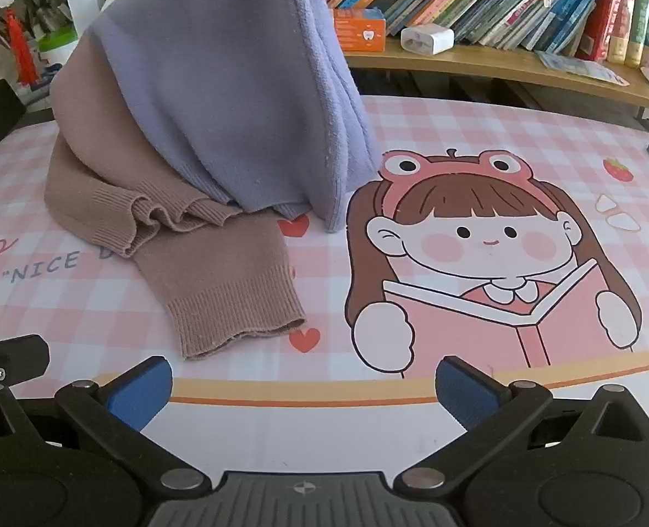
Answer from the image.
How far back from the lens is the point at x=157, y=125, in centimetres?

About 26.3 centimetres.

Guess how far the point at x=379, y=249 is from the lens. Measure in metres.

That's 0.263 metres.

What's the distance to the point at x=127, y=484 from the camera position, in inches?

Roughly 2.0 inches.

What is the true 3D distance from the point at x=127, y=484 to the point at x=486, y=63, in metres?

Close to 0.493 metres.

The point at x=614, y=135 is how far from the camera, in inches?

Looks like 15.0 inches.

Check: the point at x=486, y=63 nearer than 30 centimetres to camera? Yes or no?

no

